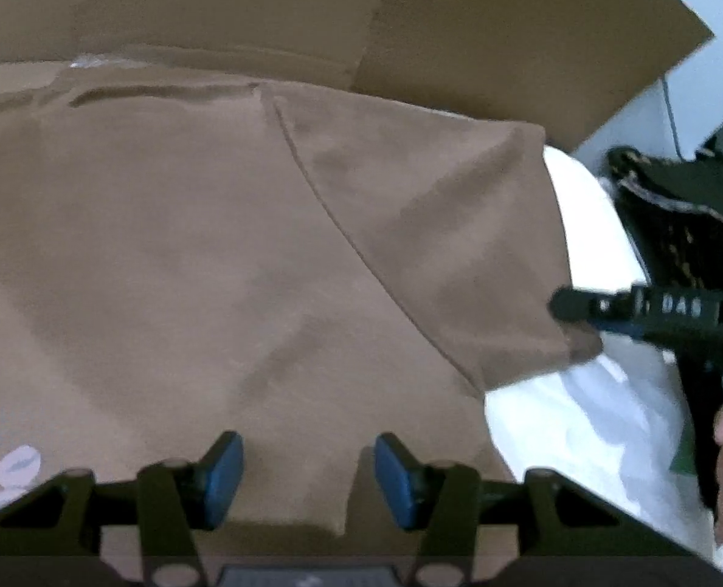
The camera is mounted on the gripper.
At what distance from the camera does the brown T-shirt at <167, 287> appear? approx. 7.0 inches
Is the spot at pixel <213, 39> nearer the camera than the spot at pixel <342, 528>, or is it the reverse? the spot at pixel <342, 528>
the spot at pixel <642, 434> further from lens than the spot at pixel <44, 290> yep
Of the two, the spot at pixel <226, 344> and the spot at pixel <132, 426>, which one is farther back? the spot at pixel <226, 344>
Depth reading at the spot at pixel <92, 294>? approx. 6.4 inches
